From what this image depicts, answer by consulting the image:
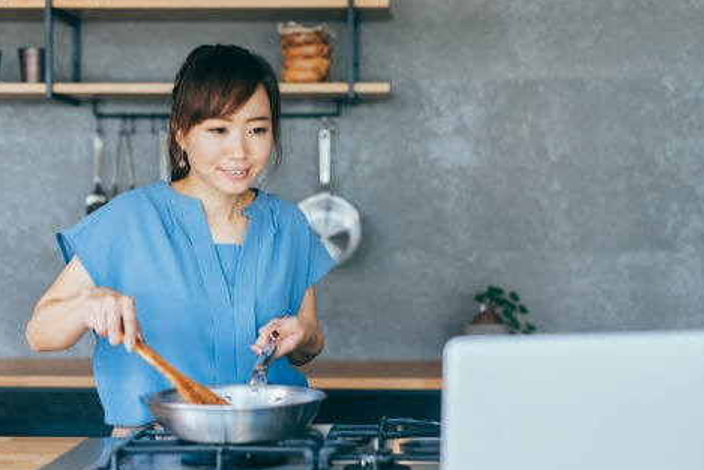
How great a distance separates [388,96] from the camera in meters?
3.21

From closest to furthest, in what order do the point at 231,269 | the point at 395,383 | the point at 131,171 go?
the point at 231,269, the point at 395,383, the point at 131,171

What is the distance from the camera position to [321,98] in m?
3.25

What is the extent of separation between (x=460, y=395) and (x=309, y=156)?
8.15 feet

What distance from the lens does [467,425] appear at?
0.86 metres

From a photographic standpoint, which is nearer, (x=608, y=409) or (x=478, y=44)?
(x=608, y=409)

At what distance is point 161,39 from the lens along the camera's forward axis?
3.34 meters

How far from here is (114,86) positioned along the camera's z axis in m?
3.07

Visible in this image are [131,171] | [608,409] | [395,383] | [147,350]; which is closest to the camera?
[608,409]

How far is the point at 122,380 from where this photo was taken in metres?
1.70

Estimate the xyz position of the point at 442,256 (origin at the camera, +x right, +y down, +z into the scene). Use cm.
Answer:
(30, 7, 327)

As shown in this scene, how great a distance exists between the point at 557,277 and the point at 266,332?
1835 mm

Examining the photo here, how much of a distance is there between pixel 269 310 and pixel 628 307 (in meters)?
1.79

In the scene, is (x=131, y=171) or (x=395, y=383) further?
(x=131, y=171)

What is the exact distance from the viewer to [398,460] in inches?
49.1

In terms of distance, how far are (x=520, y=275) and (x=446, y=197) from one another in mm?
351

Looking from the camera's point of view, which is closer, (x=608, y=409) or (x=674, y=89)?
(x=608, y=409)

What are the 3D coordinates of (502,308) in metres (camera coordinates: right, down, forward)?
(0.49, 0.24, 3.23)

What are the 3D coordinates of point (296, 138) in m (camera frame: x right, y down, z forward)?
(-0.18, -0.31, 3.29)

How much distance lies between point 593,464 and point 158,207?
106 centimetres

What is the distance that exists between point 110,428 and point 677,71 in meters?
2.19

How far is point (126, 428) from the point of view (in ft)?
5.53

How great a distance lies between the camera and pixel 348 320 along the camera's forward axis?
10.8 feet
